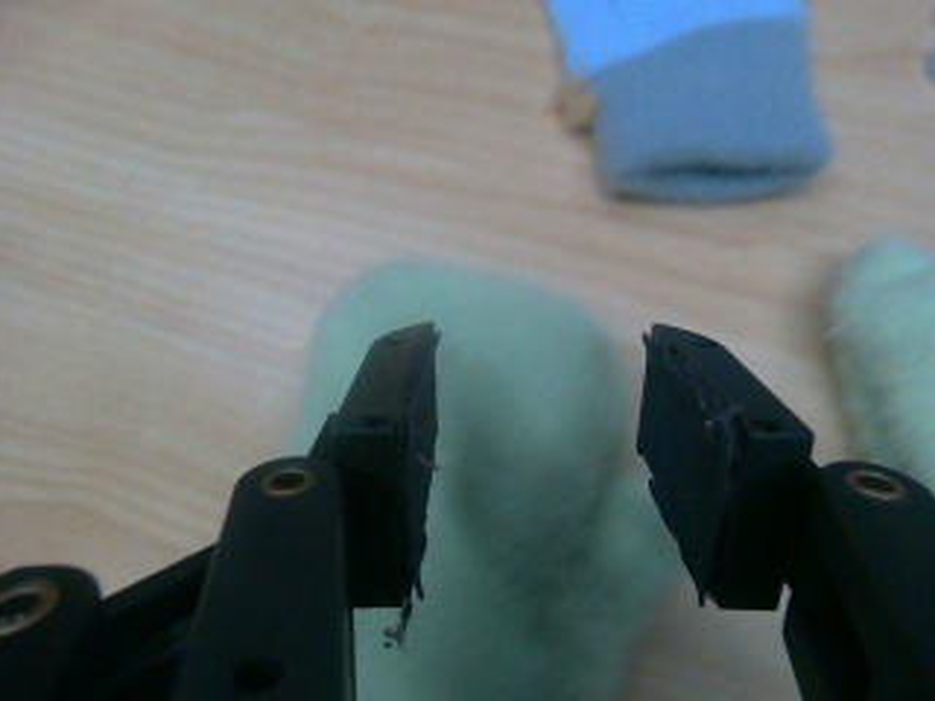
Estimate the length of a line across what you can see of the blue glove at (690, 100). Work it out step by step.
True size ≈ 6.6 cm
Edges: (565, 100), (813, 100)
Size in pixels = 813 - 565 = 248 px
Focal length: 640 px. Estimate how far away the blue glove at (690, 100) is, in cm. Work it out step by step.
Depth = focal length * true size / size in pixels = 640 * 6.6 / 248 = 17.0 cm
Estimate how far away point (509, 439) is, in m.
0.134
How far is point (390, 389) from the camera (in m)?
0.079
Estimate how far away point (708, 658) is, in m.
0.119
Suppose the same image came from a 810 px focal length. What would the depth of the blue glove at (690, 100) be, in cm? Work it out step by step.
Depth = focal length * true size / size in pixels = 810 * 6.6 / 248 = 21.6 cm
